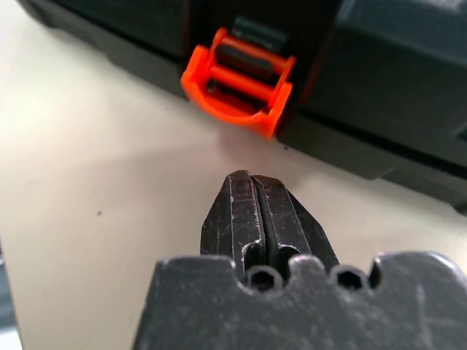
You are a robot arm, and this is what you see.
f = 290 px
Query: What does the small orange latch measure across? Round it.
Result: Roughly 3 cm.
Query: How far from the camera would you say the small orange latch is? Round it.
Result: Maybe 8 cm.
